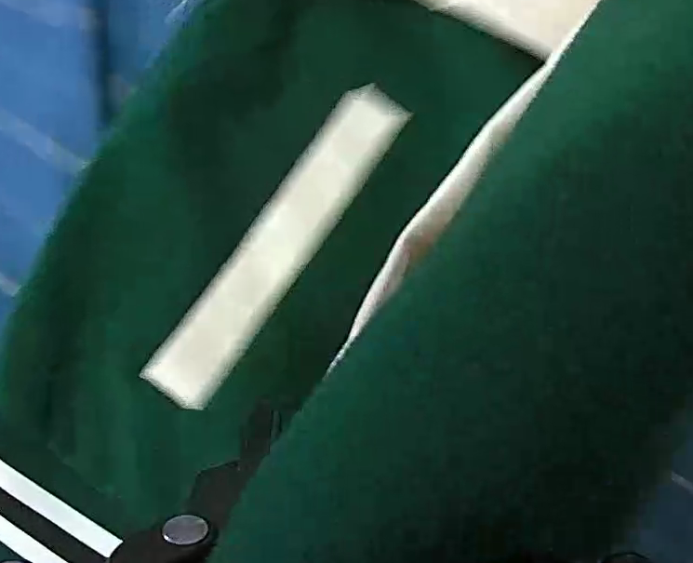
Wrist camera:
Depth of the spot at pixel (166, 244) from the viewer?
=> 20.4 cm
If I drew a straight line from the green varsity jacket at pixel (263, 233) to the striped ribbed waistband at pixel (21, 502), how long would it be?
=> 14.0 cm
What's the depth to the striped ribbed waistband at pixel (21, 502)?
=> 17.7 cm
Let me know the depth of the spot at pixel (89, 334).
=> 19.5 cm
what's the gap in depth from the spot at pixel (327, 243) to the spot at pixel (91, 0)
=> 3.3 cm
Would you say the green varsity jacket at pixel (263, 233) lies more than 30 cm from where the camera is? (Y/N)
=> N
